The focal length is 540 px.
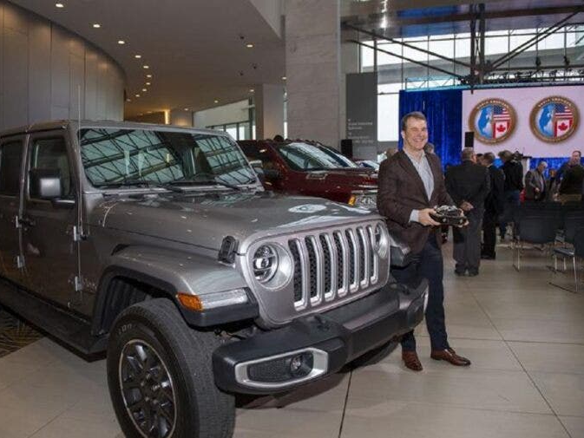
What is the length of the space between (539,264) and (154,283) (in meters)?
7.64

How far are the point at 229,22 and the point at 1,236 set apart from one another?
1052 cm

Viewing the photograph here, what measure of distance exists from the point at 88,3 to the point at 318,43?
16.9 ft

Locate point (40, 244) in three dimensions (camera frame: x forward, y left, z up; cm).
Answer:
(371, 176, -18)

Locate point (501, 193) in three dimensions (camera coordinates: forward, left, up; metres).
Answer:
(8.97, -3.46, 0.41)

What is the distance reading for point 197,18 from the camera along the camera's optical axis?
42.7 ft

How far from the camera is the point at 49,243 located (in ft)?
11.8

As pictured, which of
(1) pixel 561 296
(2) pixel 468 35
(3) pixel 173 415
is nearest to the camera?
(3) pixel 173 415

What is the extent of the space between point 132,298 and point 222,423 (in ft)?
3.29

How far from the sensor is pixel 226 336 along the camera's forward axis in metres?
2.72

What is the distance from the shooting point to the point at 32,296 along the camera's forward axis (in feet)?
13.2

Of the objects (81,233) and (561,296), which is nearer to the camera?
(81,233)

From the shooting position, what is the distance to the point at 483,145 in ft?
58.9

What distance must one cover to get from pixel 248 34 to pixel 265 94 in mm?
8320

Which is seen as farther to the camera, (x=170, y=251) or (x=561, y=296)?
(x=561, y=296)

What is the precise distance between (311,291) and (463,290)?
471 cm

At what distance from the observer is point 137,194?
11.0ft

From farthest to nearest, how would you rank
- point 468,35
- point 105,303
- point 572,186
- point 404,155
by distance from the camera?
point 468,35 > point 572,186 > point 404,155 > point 105,303

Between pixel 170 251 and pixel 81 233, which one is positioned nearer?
pixel 170 251

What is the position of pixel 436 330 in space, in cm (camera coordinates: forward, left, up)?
(419, -111, -86)

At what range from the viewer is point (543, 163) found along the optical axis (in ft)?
46.0

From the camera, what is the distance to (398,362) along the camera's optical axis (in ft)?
13.8

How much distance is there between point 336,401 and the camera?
11.4 ft
